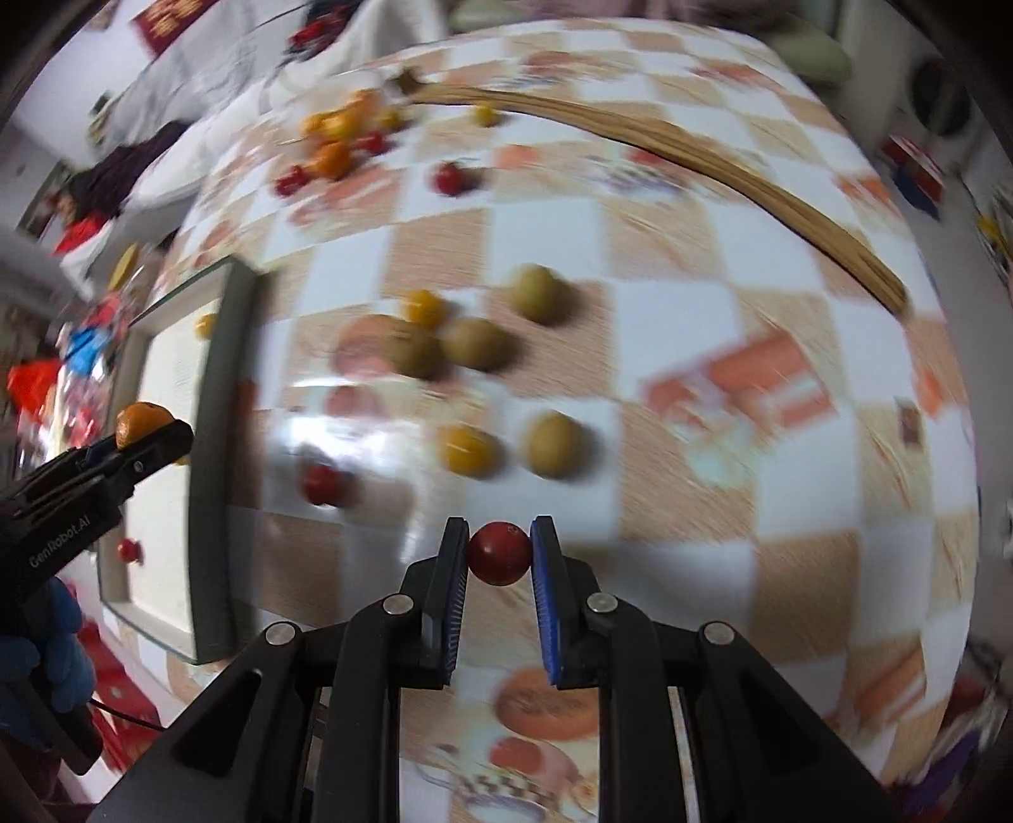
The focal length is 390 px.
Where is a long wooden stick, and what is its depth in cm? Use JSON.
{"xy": [663, 138], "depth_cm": 18.5}
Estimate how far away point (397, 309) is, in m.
0.208
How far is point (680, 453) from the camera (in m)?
0.157
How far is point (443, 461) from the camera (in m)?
0.182
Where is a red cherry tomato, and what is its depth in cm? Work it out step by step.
Position in the image: (497, 549)
Edges: (473, 535), (525, 572)
Span in pixels = √((525 − 473)² + (572 − 535)²) = 64 px
Physical span ≈ 1.9 cm
Depth = focal length × physical span ÷ span in pixels = 390 × 1.9 ÷ 64 = 11.6 cm
